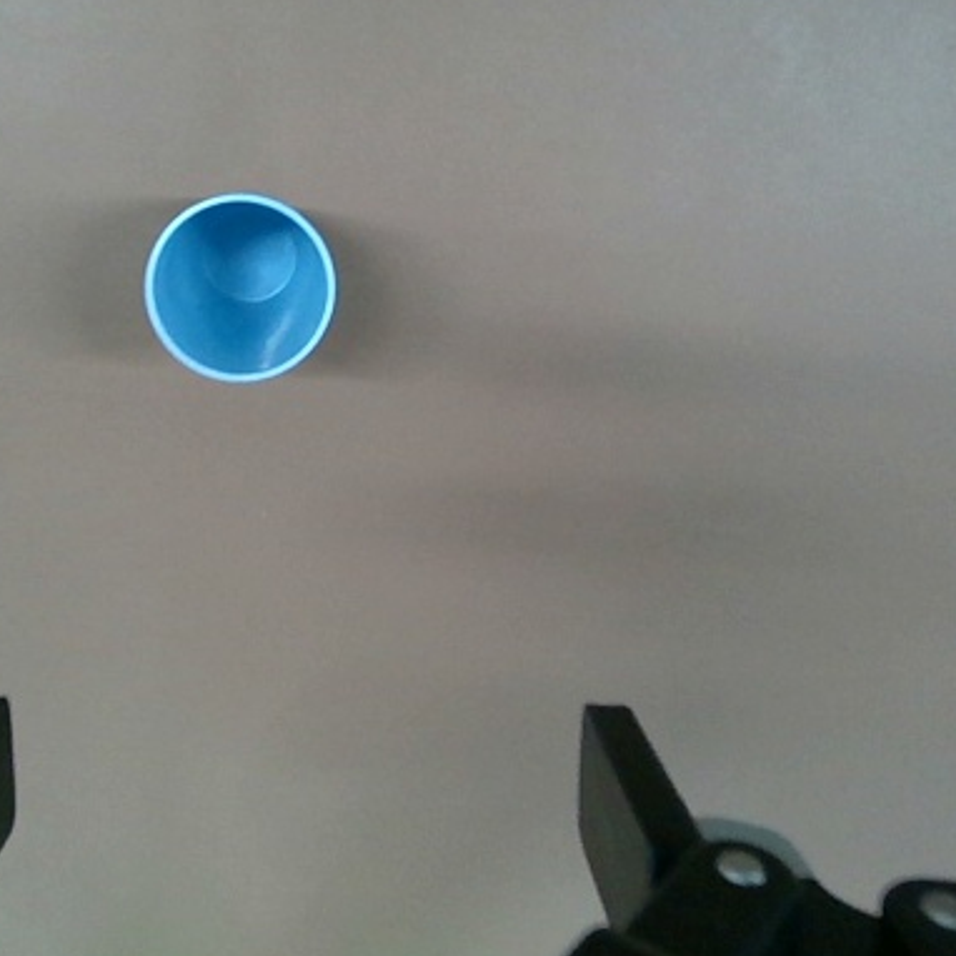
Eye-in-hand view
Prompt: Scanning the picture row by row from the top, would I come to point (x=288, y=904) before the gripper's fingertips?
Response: No.

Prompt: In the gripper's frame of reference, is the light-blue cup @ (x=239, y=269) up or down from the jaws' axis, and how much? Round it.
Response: It's 7 cm up in the gripper's frame.

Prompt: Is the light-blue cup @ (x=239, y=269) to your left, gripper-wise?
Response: Yes

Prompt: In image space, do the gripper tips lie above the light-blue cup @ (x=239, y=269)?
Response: No.

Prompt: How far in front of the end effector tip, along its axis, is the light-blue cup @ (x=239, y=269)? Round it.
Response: I'd say 35 cm.

